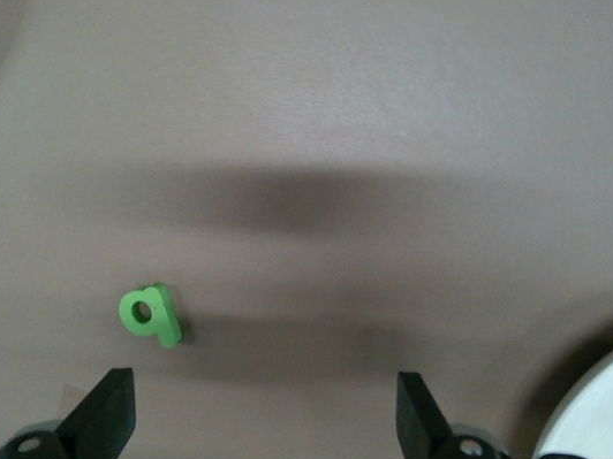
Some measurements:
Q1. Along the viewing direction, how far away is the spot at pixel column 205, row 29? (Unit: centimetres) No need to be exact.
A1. In this image, the depth of the spot at pixel column 205, row 29 is roughly 20 cm.

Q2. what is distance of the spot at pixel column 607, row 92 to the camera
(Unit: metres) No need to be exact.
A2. From the lens, the spot at pixel column 607, row 92 is about 0.20 m away.

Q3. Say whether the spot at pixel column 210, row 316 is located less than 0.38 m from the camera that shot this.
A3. yes

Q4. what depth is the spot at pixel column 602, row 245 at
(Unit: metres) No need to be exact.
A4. The spot at pixel column 602, row 245 appears at a camera distance of 0.21 m.

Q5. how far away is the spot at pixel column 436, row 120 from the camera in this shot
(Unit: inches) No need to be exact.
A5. From the lens, the spot at pixel column 436, row 120 is about 8 in away.

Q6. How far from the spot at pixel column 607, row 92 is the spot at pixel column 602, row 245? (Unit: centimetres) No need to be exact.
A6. distance from the spot at pixel column 602, row 245 to the spot at pixel column 607, row 92 is roughly 7 cm

